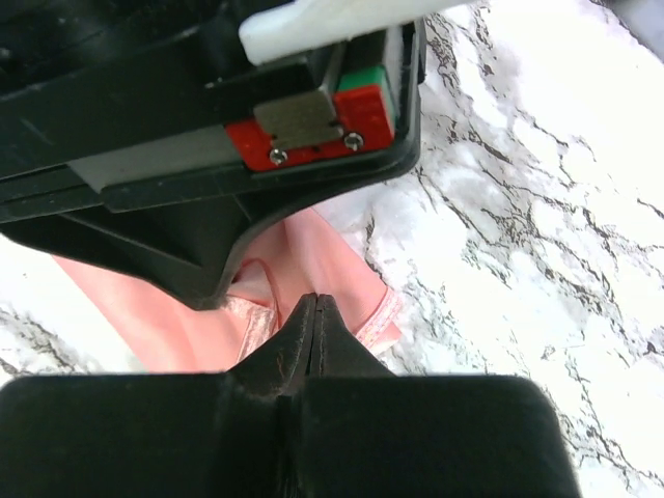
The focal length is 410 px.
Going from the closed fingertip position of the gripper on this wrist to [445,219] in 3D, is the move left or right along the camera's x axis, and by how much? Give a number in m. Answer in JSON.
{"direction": "right", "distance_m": 0.051}

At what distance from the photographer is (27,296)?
17.3 cm

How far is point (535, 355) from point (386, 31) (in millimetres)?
163

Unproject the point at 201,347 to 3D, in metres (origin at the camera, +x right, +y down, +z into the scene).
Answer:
(-0.052, 0.038, 0.159)

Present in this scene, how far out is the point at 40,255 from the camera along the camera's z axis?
6.74 inches

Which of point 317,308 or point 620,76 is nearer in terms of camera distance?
point 317,308

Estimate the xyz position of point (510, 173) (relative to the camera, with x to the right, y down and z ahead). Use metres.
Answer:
(0.071, -0.031, 0.164)

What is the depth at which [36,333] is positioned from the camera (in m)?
0.175

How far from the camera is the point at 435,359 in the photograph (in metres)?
0.172

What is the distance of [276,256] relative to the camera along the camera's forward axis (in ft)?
0.530

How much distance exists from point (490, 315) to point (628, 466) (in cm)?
9.2

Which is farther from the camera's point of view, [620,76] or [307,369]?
[620,76]

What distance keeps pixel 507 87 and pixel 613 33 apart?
4.5 cm

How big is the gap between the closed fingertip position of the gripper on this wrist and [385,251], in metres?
0.038

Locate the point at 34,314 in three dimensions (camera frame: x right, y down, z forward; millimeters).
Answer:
(-130, 28, 174)

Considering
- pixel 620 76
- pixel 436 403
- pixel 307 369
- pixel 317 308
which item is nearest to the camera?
pixel 436 403

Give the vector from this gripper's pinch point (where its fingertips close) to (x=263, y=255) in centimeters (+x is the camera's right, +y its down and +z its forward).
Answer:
(-2.2, -1.8, 1.3)

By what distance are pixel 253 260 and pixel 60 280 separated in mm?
86

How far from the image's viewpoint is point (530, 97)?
161mm

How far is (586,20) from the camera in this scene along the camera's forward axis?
0.157 metres

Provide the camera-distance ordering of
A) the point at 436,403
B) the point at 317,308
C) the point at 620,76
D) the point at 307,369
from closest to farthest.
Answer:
the point at 436,403
the point at 307,369
the point at 317,308
the point at 620,76

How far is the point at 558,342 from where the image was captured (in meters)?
0.171

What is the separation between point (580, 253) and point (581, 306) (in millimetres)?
22

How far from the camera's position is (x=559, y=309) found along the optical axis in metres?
0.169

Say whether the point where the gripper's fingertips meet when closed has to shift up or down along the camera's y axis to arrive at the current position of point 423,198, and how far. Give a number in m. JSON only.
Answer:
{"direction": "up", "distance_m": 0.041}

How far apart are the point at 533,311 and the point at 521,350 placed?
1.7cm
